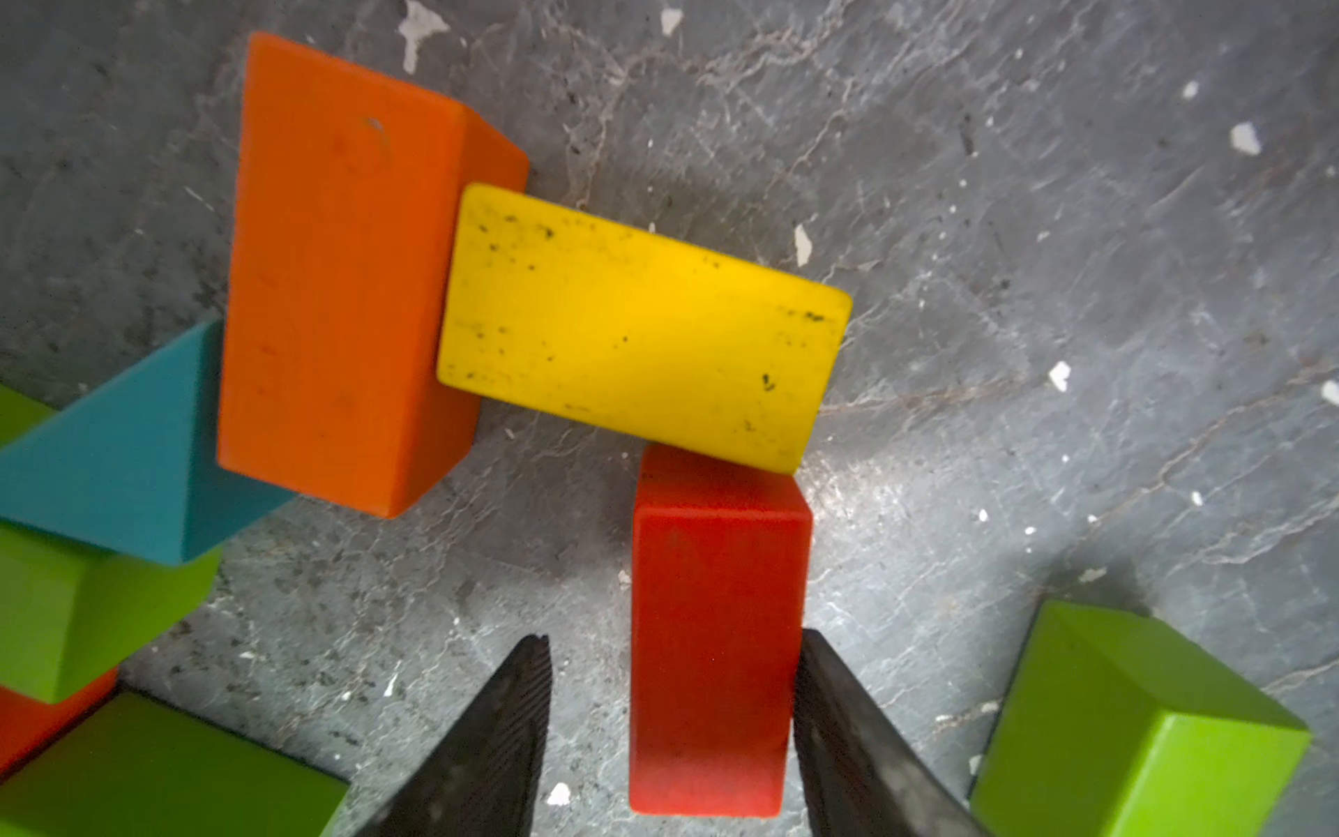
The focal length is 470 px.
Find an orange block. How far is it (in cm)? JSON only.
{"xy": [341, 423], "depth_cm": 7.1}
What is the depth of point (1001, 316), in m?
0.096
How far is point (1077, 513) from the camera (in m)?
0.106
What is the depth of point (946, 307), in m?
0.096
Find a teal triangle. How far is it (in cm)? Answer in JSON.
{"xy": [114, 478], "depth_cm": 7.3}
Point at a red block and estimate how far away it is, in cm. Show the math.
Pixel: (722, 521)
Opposite edges: (632, 627), (800, 643)
Size in the image = √((800 - 632)² + (643 - 627)²) = 169 px
Physical size ≈ 2.9 cm
Distance from the camera = focal length × physical size / size in the image = 470 × 2.9 / 169 = 8.1 cm
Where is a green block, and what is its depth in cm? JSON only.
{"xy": [1137, 745], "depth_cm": 8.9}
